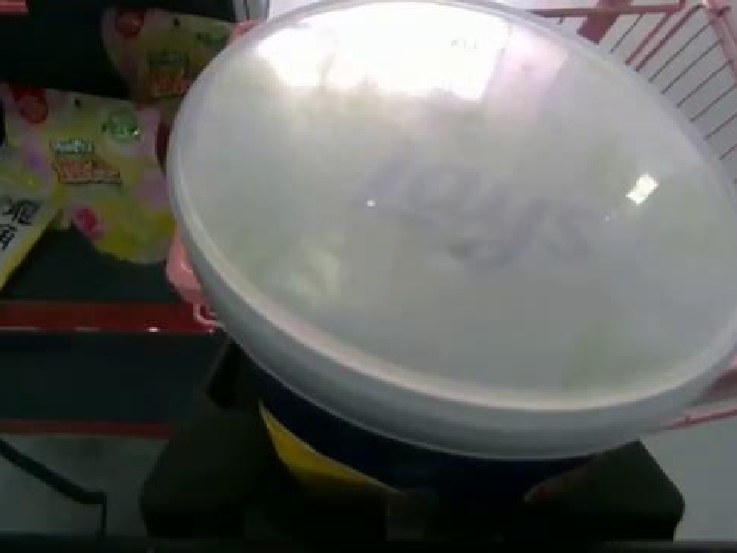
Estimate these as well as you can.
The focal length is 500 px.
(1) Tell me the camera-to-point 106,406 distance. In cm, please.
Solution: 89.8
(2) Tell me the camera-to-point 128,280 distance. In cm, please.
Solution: 59.5
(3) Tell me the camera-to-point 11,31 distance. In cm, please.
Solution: 58.2
